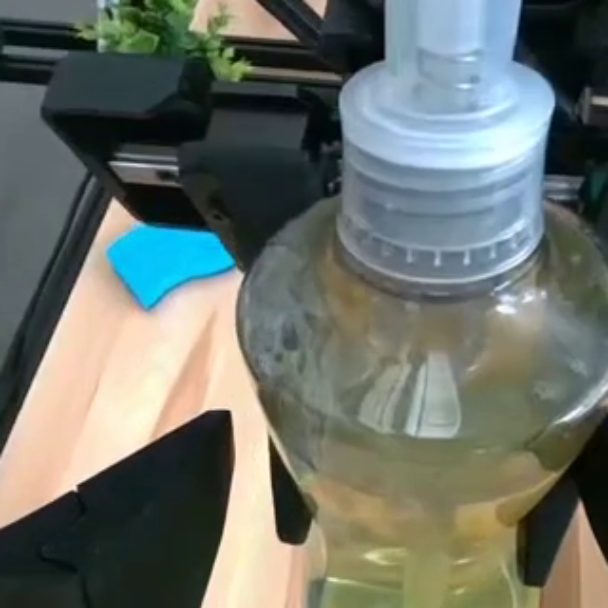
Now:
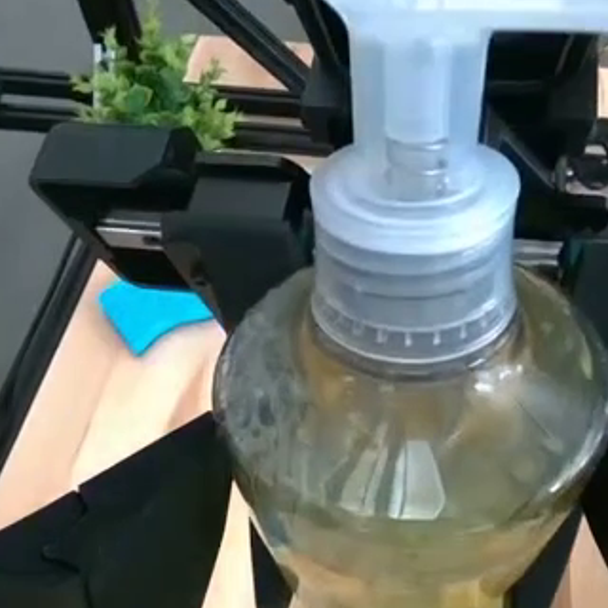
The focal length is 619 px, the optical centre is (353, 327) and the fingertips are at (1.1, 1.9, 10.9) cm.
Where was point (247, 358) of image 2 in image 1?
[270, 286]
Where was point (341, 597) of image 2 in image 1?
[359, 523]
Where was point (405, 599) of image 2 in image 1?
[421, 522]
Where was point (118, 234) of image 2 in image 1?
[132, 169]
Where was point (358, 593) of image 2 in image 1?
[376, 518]
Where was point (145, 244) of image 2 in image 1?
[160, 179]
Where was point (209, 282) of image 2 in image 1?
[227, 217]
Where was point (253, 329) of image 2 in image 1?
[274, 259]
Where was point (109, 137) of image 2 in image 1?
[121, 65]
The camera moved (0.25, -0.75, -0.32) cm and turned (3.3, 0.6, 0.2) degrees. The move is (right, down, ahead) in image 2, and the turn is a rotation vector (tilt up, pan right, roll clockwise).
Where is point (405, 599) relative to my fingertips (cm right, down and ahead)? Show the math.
Match in image 1: (421, 522)
Lens distortion: small
Without the rotation = (421, 522) rotated by (-3.3, -0.6, -0.2) degrees = (417, 561)
Parallax in y = 561 − 599 = -38 px
Pixels from centre = 561 − 327 = 234 px
Depth = (focal length × move down − pixels from centre × move ahead) / parallax = (619 × (-0.75) − 234 × (-0.32)) / (-38) = (-464.25 − (-74.88)) / (-38) = -389.37 / (-38) = 10.2 cm
Right of the camera = (x − centre x) × depth / focal length = (405 − 353) × 10.2 / 619 = 0.9 cm
Down from the camera = (y − centre y) × depth / focal length = (599 − 327) × 10.2 / 619 = 4.5 cm
From the fingertips = (right, down, depth) − fingertips = (0.9, 4.5, 10.2) − (1.1, 1.9, 10.9) = (-0.2, 2.6, -0.7) cm
Between the fingers? no
